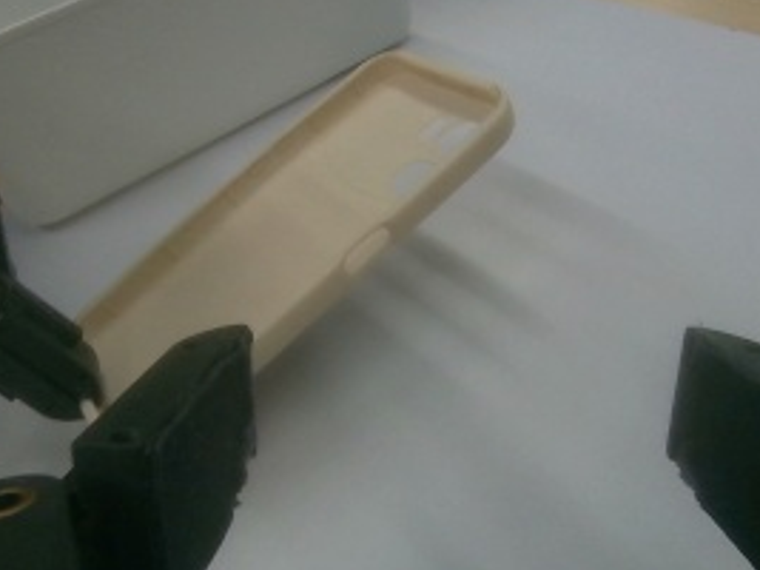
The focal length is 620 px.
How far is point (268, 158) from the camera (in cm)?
24.4
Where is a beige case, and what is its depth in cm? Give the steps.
Position in the image: (266, 255)
Opposite edges: (112, 394), (464, 77)
Apparent span = √((464 - 112)² + (394 - 77)²) = 474 px
Real span ≈ 16.6 cm
Distance = focal length · real span / apparent span = 620 · 16.6 / 474 = 21.7 cm
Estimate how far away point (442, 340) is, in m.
0.235
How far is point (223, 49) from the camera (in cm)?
32.5
